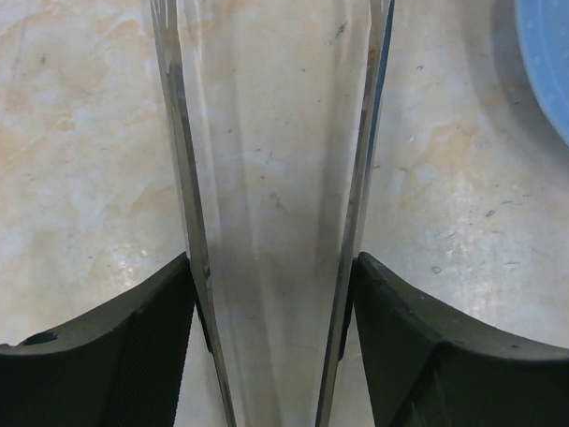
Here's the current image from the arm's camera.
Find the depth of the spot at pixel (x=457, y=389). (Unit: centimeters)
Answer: around 6.7 centimeters
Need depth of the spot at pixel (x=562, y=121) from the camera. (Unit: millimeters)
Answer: around 131 millimeters
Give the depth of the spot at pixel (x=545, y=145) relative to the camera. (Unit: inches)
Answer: around 5.9 inches
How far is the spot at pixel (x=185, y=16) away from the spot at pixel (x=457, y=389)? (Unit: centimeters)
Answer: around 15.8 centimeters
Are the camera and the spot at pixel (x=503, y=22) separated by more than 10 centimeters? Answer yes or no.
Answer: yes
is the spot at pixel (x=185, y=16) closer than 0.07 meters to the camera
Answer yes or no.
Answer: no
